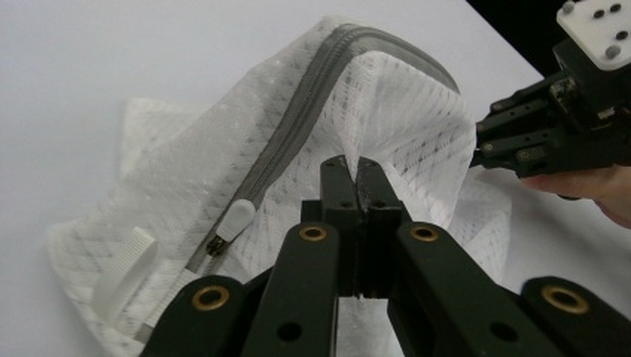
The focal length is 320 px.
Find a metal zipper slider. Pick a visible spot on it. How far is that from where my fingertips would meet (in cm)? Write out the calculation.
Where the fingertips would meet: at (343, 200), depth ≈ 11.4 cm
Metal zipper slider: at (237, 219), depth ≈ 15.6 cm
Ahead = object depth − fingertip depth = 15.6 − 11.4 = 4.2 cm
Right of the fingertips ≈ -4.7 cm
Down from the fingertips ≈ 1.2 cm
Distance = √(ahead² + right² + down²) = √(4.2² + (-4.7)² + 1.2²) = 6.4 cm
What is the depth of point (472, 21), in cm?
42.1
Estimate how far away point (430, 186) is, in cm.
16.8
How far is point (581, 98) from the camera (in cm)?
19.7
